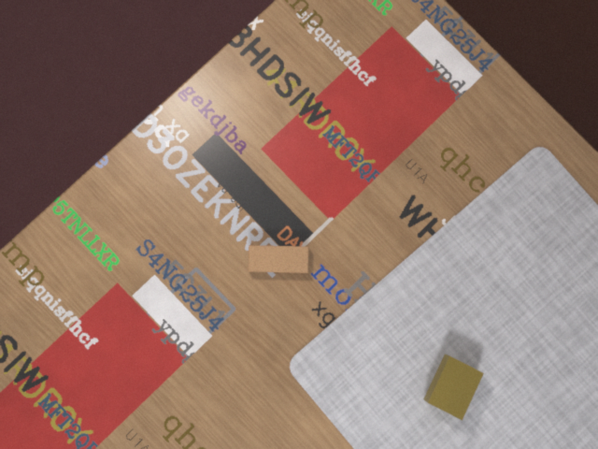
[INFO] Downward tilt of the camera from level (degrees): 84
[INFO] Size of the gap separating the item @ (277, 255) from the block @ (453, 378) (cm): 15.3
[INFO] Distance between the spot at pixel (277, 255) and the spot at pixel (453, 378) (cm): 20.0
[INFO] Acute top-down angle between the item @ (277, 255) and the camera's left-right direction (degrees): 1
